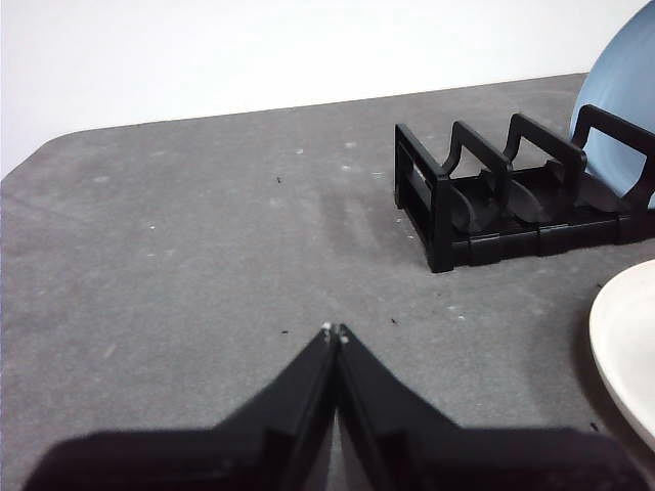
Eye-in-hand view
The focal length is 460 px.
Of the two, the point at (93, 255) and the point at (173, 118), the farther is the point at (173, 118).
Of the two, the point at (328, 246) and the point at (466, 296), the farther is the point at (328, 246).
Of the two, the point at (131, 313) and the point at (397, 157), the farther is the point at (397, 157).
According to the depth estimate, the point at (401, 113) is 67.3 cm from the camera.
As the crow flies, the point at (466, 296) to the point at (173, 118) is 58.5 cm.
